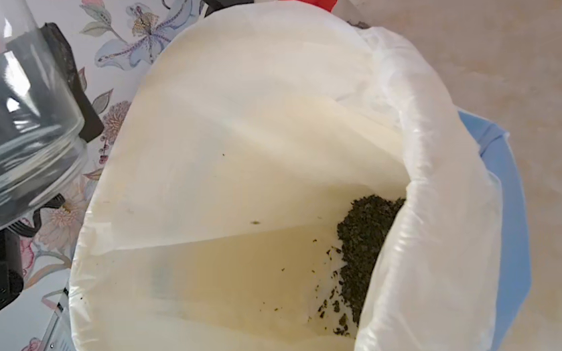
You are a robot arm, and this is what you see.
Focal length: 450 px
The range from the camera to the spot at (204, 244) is 0.419 m.
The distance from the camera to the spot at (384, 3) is 0.608 m.
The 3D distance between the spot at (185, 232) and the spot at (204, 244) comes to 0.024 m.
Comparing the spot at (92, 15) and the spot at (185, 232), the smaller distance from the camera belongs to the spot at (185, 232).
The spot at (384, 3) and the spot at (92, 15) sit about 0.513 m from each other.
